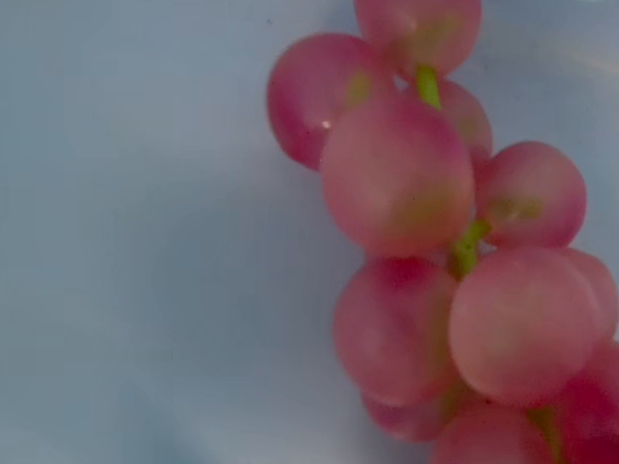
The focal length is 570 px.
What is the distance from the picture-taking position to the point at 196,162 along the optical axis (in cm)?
10.5

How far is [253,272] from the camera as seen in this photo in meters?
0.105

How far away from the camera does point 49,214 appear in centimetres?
10.4

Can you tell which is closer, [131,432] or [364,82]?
[364,82]

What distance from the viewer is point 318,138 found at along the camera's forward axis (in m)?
0.085

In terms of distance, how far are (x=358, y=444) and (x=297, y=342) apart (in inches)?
0.80

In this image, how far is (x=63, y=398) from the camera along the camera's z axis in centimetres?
10.3

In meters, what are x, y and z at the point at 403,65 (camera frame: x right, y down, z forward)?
(0.013, -0.022, 0.085)

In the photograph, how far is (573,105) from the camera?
0.108 metres

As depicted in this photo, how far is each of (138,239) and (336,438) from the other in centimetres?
4.3

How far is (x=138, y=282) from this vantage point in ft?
0.340

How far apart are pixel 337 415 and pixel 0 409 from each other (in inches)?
1.84

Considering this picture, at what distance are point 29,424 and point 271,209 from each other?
4.5 centimetres

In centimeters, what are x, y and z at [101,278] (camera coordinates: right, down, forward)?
(-2.9, 0.7, 10.3)

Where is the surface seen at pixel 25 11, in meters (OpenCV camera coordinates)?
(-0.036, -0.028, 0.105)

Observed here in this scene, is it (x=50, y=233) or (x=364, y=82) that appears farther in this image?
(x=50, y=233)

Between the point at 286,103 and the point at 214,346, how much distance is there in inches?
1.57

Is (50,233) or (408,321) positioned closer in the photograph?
(408,321)

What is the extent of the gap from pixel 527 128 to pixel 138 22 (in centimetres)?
6.4

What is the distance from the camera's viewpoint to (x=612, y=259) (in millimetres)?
107

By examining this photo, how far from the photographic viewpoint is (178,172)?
0.105 m
